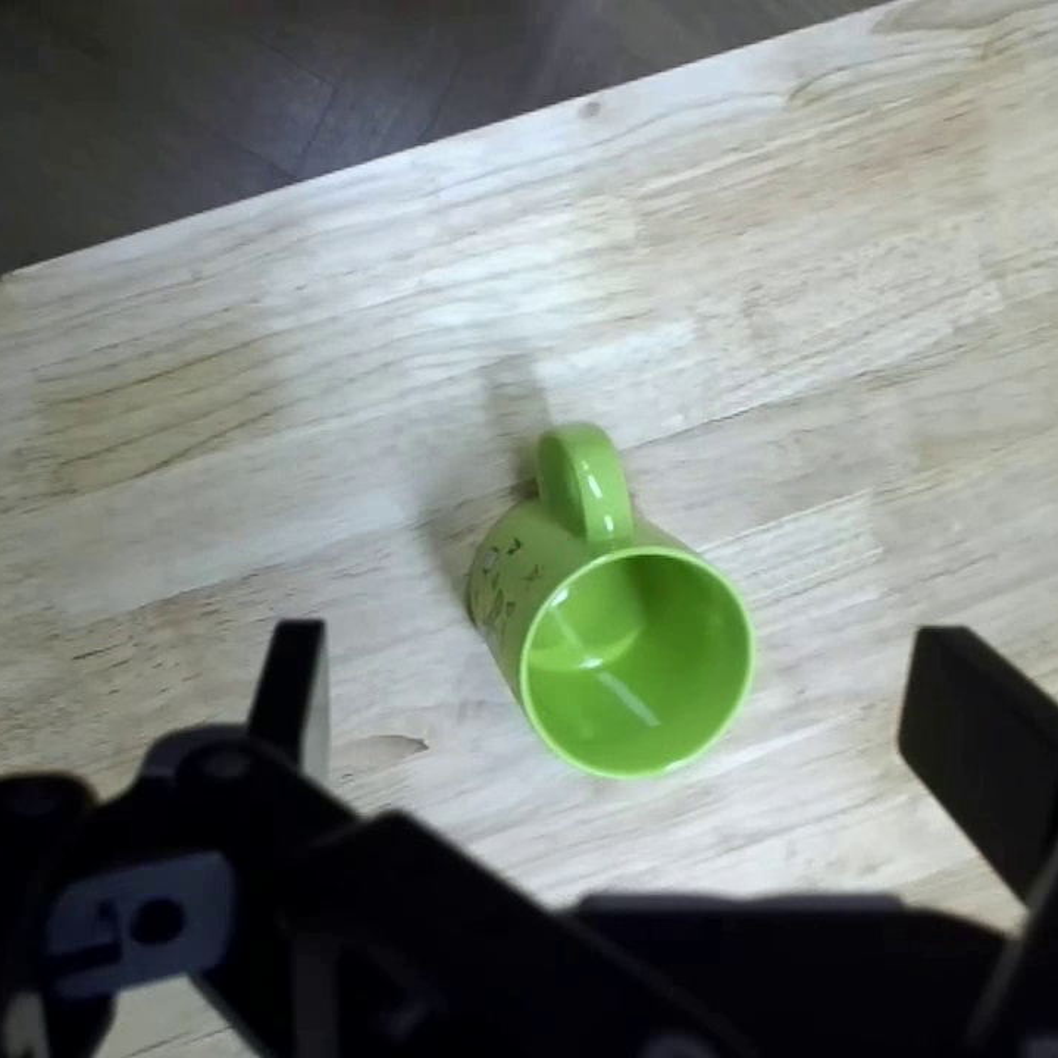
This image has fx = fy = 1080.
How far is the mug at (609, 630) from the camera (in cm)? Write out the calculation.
True size ≈ 11.9 cm
Endpoints: (510, 510), (706, 746)
Size in pixels = sqrt((706 - 510)^2 + (746 - 510)^2) = 307 px
Distance = focal length * true size / size in pixels = 1080 * 11.9 / 307 = 41.9 cm
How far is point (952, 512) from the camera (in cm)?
47.9
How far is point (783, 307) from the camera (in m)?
0.444
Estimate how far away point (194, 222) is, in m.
0.405
